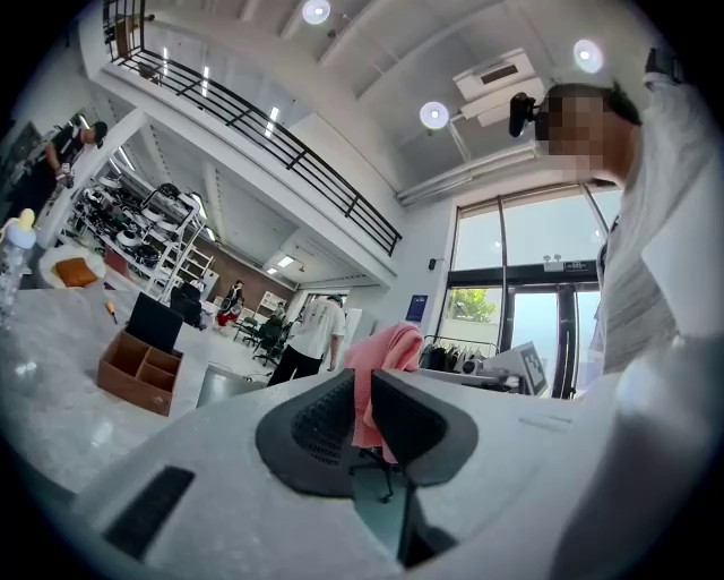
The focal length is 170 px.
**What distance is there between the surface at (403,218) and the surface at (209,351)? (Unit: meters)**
Somewhere around 5.422 meters.

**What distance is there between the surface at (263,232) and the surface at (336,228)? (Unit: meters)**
Somewhere around 2.377 meters.

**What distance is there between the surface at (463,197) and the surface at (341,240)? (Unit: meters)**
Somewhere around 2.914 meters.

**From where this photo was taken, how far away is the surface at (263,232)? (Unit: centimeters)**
382.2 centimeters.

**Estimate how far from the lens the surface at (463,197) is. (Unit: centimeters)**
Somewhere near 325.4 centimeters.

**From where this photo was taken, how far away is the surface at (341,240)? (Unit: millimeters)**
I'd estimate 2751 millimeters.

